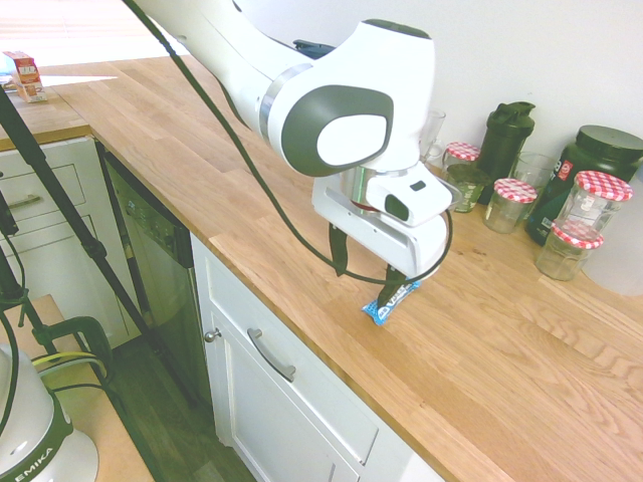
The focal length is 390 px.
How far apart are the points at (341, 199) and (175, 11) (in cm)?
27.5
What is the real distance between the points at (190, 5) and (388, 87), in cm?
18.1
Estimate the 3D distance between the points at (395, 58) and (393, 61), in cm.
0.3
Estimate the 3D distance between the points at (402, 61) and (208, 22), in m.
0.17
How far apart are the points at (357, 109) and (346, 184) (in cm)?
13.2
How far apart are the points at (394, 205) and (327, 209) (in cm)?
14.0
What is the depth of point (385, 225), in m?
0.47
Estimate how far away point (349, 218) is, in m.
0.51
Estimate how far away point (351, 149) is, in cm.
34.9
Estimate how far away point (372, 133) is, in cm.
34.8
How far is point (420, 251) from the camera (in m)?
0.43
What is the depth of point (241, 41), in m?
0.37
